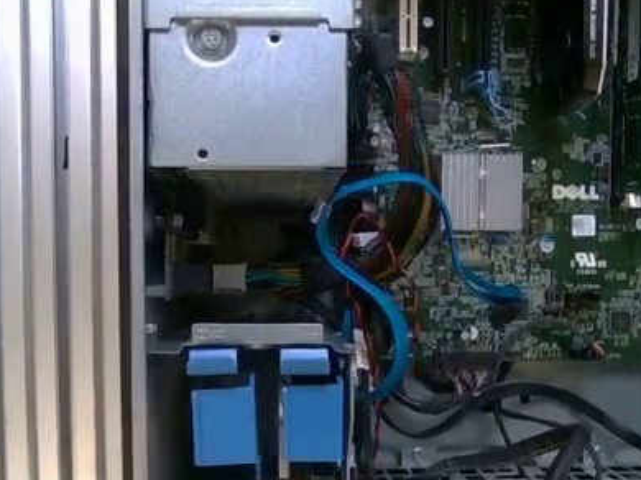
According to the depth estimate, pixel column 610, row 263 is 36.6 cm from the camera.
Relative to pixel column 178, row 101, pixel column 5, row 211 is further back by 15.4 cm.
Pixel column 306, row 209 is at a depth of 34.7 cm.
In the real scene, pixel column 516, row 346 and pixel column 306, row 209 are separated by 13.8 cm, point to point.
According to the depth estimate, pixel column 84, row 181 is 36.6 cm from the camera.
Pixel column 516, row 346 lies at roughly 36.0 cm from the camera.
